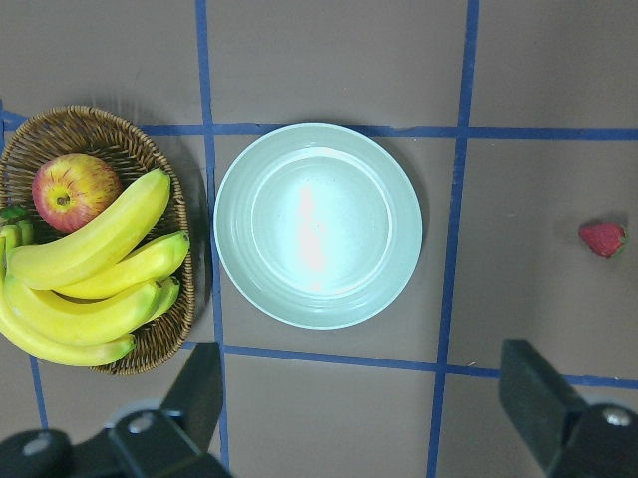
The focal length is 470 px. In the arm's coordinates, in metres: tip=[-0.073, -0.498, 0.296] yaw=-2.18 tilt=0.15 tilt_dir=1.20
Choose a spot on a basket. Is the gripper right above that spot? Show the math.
Basket: pixel (63, 129)
Spot straight below the gripper: (390, 206)
Offset right in the picture ~ -0.315 m
Offset up in the picture ~ 0.074 m
Picture right, in the arm's axes = (cos(yaw), sin(yaw)) = (cos(-2.18), sin(-2.18)) = (-0.572, -0.820)
Picture up, in the arm's axes = (-sin(yaw), cos(yaw)) = (0.820, -0.572)
Move = offset right * picture right + offset up * picture up = -0.315 * (-0.572, -0.820) + 0.074 * (0.820, -0.572) = (0.241, 0.216) m
Goal = tip + move = (-0.073, -0.498) + (0.241, 0.216) = (0.168, -0.282) m
Distance to move = sqrt(0.241**2 + 0.216**2) = 0.324 m
Lined up (within 0.02 m)? 0.324 >= 0.02, so no
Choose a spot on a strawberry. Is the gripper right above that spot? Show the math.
Strawberry: pixel (605, 238)
Spot straight below the gripper: (390, 206)
Offset right in the picture ~ 0.182 m
Offset up in the picture ~ -0.023 m
Picture right, in the arm's axes = (cos(yaw), sin(yaw)) = (cos(-2.18), sin(-2.18)) = (-0.572, -0.820)
Picture up, in the arm's axes = (-sin(yaw), cos(yaw)) = (0.820, -0.572)
Move = offset right * picture right + offset up * picture up = 0.182 * (-0.572, -0.820) + (-0.023) * (0.820, -0.572) = (-0.123, -0.136) m
Goal = tip + move = (-0.073, -0.498) + (-0.123, -0.136) = (-0.196, -0.634) m
Distance to move = sqrt((-0.123)**2 + (-0.136)**2) = 0.183 m
Lined up (within 0.02 m)? 0.183 >= 0.02, so no
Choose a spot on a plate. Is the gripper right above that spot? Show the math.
Plate: pixel (317, 228)
Spot straight below the gripper: (390, 206)
Offset right in the picture ~ -0.070 m
Offset up in the picture ~ -0.024 m
Picture right, in the arm's axes = (cos(yaw), sin(yaw)) = (cos(-2.18), sin(-2.18)) = (-0.572, -0.820)
Picture up, in the arm's axes = (-sin(yaw), cos(yaw)) = (0.820, -0.572)
Move = offset right * picture right + offset up * picture up = -0.070 * (-0.572, -0.820) + (-0.024) * (0.820, -0.572) = (0.020, 0.071) m
Goal = tip + move = (-0.073, -0.498) + (0.020, 0.071) = (-0.053, -0.427) m
Distance to move = sqrt(0.020**2 + 0.071**2) = 0.074 m
Lined up (within 0.02 m)? 0.074 >= 0.02, so no
